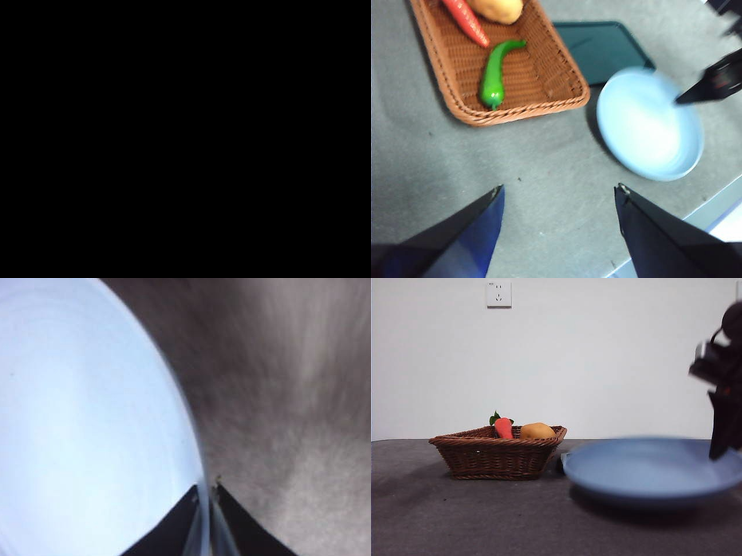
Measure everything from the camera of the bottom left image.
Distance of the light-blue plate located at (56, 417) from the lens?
About 0.173 metres

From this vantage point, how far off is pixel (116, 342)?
About 0.144 metres

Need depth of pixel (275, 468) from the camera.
About 0.162 metres

